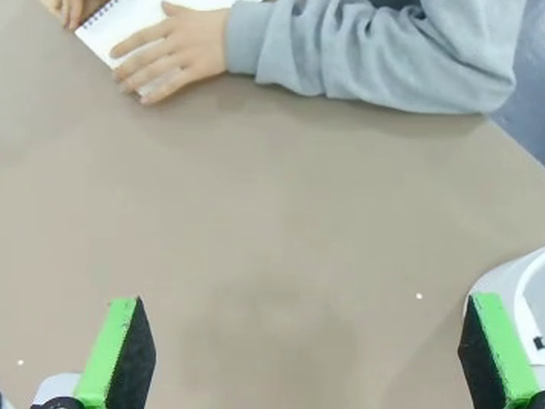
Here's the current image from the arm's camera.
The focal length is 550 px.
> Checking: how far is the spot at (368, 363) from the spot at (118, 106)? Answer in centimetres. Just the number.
38.3
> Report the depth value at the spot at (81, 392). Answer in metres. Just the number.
0.112
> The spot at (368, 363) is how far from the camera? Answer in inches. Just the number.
21.2
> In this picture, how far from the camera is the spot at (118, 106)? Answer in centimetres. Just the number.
60.2
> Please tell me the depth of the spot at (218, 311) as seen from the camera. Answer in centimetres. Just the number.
55.1
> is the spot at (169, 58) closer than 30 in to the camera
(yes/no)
yes
